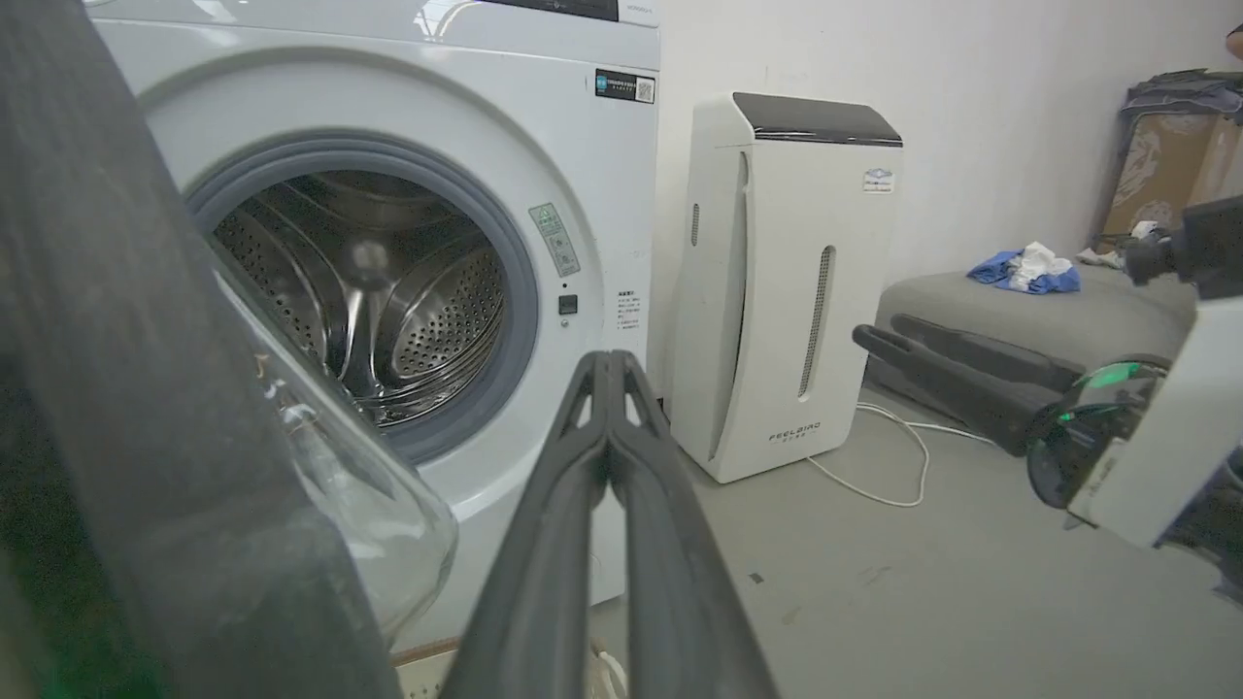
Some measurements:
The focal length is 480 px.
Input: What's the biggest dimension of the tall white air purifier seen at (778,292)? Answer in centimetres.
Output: 74.5 centimetres
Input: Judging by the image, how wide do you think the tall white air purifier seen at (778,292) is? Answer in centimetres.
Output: 41.5 centimetres
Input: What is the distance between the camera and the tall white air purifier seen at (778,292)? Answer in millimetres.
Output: 856 millimetres
